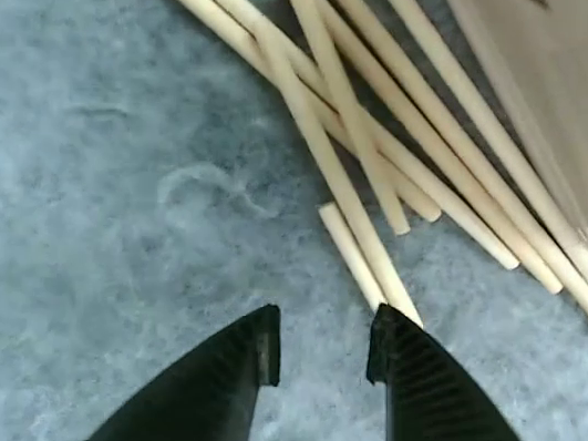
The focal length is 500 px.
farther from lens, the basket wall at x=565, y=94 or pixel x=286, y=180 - pixel x=286, y=180
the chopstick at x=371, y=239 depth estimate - 14 cm
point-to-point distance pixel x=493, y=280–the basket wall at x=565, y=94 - 6 cm
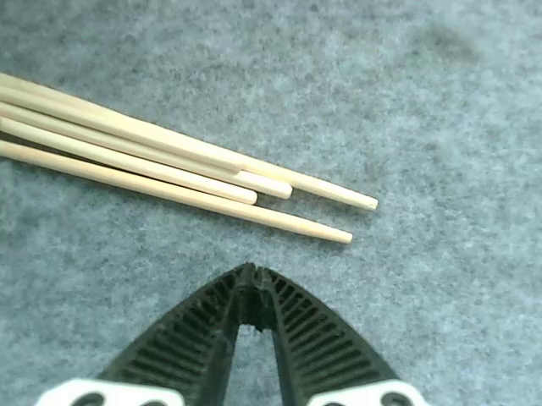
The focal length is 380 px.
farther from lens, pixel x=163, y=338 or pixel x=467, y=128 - pixel x=467, y=128
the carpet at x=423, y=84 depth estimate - 15 cm
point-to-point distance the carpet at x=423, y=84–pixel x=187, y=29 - 10 cm
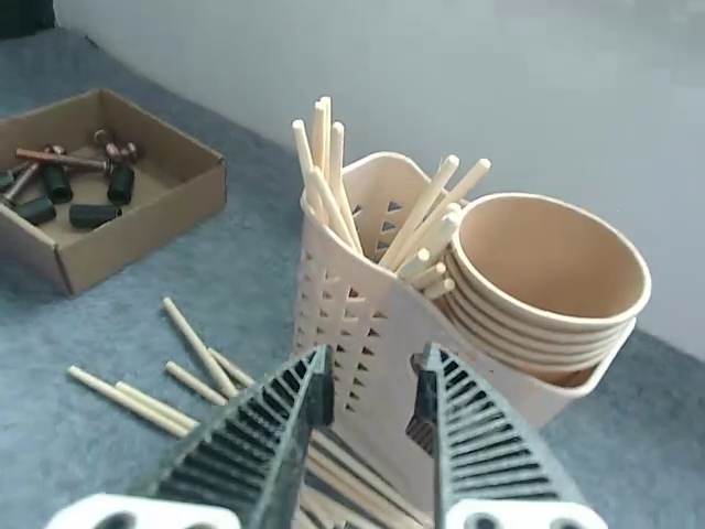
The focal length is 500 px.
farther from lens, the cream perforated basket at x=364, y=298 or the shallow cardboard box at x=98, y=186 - the shallow cardboard box
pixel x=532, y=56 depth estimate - 36 cm
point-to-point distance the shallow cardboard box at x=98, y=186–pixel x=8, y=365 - 18 cm
